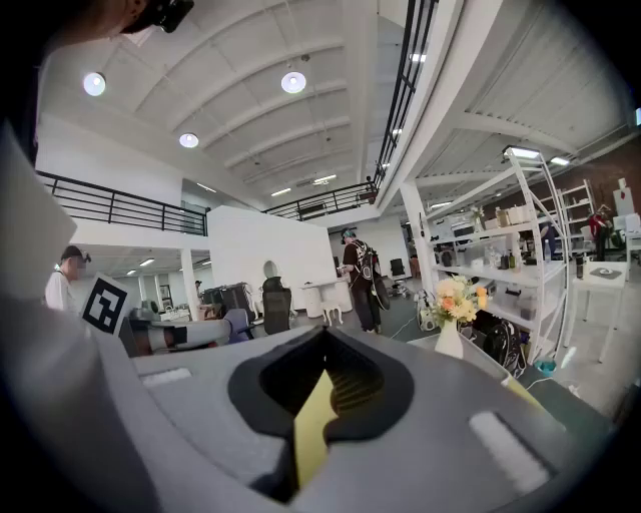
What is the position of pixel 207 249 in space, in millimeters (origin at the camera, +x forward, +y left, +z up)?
(4046, 3552, 129)

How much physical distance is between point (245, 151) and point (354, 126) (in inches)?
162.66

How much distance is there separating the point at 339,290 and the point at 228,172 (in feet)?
20.99

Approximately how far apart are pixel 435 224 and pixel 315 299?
2605mm

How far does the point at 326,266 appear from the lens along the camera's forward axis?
3.54 m

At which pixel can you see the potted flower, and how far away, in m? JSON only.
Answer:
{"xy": [453, 313], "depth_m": 0.343}

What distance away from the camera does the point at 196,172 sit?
404.7 centimetres

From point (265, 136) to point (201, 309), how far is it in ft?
19.08

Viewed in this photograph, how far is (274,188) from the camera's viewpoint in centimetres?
724.3

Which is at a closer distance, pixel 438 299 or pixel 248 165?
pixel 438 299

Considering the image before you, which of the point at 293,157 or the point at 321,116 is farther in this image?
the point at 293,157

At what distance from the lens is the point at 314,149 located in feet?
17.81

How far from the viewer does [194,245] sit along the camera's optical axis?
3.68 meters

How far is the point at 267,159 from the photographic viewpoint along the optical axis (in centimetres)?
535.4

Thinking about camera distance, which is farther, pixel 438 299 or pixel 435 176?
pixel 435 176

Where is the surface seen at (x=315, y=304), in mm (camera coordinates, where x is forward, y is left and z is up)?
(3170, 147, -1073)

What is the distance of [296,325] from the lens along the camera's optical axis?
3.02 metres

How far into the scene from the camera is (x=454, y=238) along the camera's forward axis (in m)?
1.53
